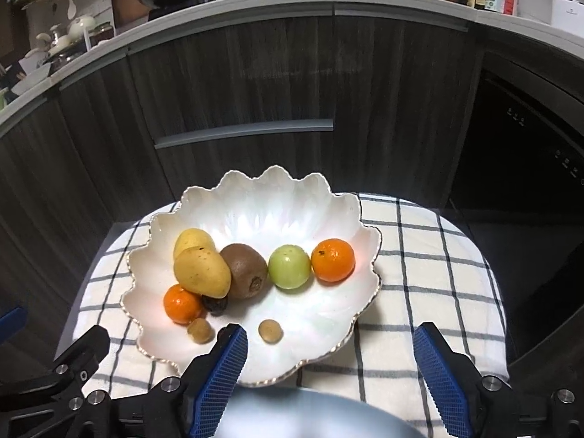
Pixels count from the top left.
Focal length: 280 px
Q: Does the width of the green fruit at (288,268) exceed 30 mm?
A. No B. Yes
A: B
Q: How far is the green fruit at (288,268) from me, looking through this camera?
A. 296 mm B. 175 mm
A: A
